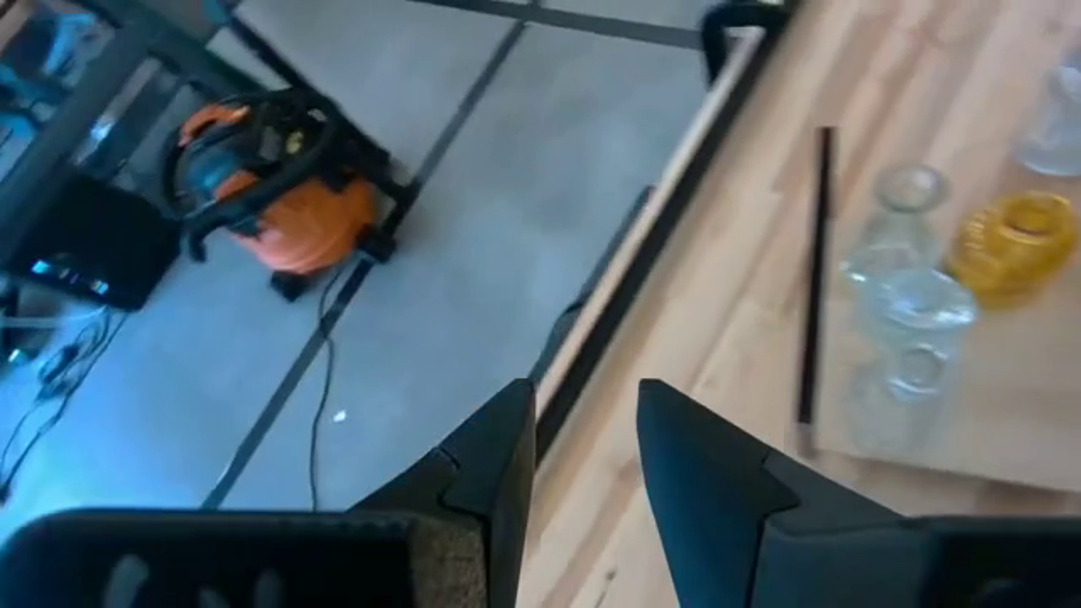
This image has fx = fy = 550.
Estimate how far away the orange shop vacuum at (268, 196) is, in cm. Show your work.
True size ≈ 60.4 cm
Endpoints: (182, 225), (368, 163)
Size in pixels = √((368 - 182)² + (225 - 163)²) = 196 px
Distance from the camera = focal length · true size / size in pixels = 550 · 60.4 / 196 = 169.5 cm
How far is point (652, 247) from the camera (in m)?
0.58
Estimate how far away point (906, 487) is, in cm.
42.6
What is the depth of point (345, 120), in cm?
166.5
